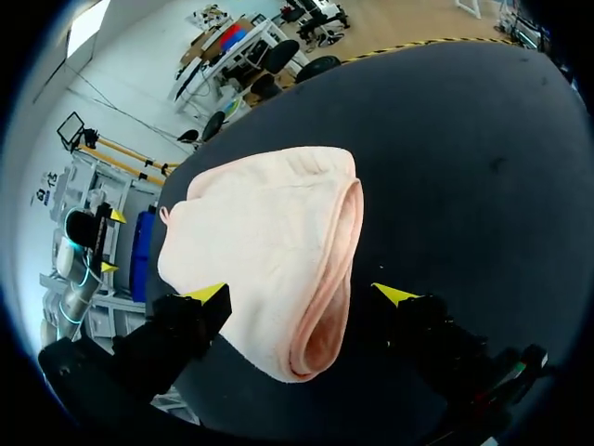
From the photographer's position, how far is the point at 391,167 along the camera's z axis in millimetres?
151

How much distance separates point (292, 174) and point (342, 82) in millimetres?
156

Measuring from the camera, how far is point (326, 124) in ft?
0.685

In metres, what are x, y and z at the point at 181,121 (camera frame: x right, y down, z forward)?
(-1.533, -1.273, 1.910)

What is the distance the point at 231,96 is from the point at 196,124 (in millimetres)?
593

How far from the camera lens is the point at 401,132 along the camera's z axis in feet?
0.496

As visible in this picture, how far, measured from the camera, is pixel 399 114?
15.6 cm

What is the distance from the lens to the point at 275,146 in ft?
0.830

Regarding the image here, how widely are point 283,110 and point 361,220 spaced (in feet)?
0.736

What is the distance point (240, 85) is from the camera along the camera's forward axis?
7.182ft

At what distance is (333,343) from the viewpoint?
12.9 centimetres

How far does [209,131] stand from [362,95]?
59.08 inches

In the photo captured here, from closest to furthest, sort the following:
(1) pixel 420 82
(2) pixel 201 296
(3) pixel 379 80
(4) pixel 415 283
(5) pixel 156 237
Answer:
(2) pixel 201 296 → (4) pixel 415 283 → (1) pixel 420 82 → (3) pixel 379 80 → (5) pixel 156 237

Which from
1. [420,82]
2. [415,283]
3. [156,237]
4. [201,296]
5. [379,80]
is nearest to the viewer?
[201,296]

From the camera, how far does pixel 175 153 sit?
1916mm

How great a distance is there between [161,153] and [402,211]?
2504mm

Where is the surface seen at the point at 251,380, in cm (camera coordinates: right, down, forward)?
(-6.2, 19.5, 17.5)

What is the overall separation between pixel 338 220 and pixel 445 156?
4.21 inches

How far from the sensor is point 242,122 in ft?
1.140

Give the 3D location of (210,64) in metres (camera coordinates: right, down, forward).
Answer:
(-0.953, -1.631, 1.379)

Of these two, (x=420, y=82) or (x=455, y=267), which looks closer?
(x=455, y=267)

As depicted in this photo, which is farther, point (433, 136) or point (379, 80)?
point (379, 80)

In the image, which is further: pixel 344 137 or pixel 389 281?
pixel 344 137
